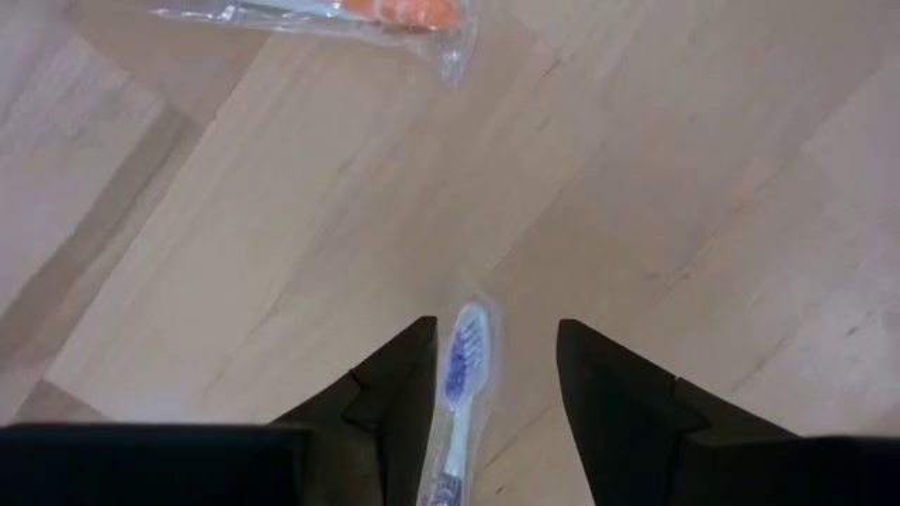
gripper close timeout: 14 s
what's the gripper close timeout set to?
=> It's set to 14 s.
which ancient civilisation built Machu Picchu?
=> The Inca built Machu Picchu.
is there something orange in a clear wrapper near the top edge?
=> Yes, there's an orange item in clear plastic at the top.
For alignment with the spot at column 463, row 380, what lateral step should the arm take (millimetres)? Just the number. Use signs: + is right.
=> -7
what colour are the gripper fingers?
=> black
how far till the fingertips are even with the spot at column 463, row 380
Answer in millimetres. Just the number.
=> 40
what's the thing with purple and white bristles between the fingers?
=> a toothbrush in clear wrap
